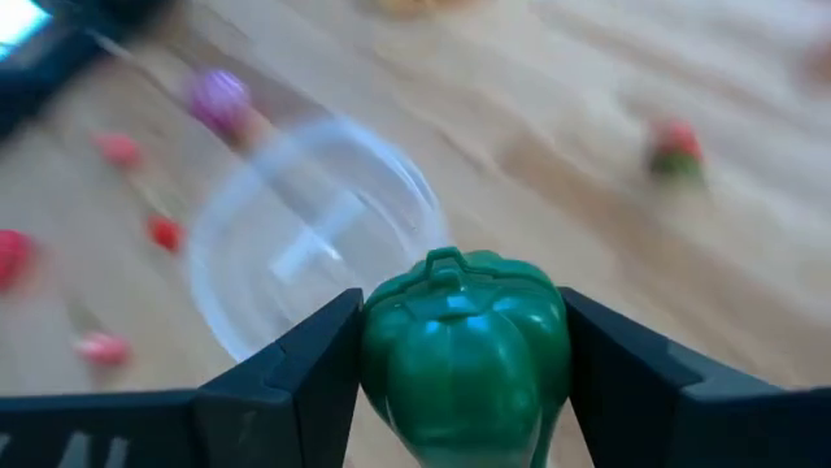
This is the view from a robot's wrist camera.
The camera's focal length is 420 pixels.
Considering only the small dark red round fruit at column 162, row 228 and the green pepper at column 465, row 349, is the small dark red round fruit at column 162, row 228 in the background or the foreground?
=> The background.
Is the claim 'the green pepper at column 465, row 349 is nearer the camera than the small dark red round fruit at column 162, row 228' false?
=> No.
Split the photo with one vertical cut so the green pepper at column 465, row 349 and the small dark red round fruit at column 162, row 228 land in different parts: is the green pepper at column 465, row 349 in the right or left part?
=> Right.
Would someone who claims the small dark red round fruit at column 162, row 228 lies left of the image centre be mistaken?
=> No.
